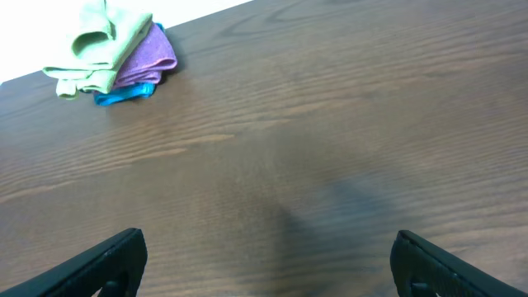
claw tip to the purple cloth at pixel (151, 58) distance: 38 centimetres
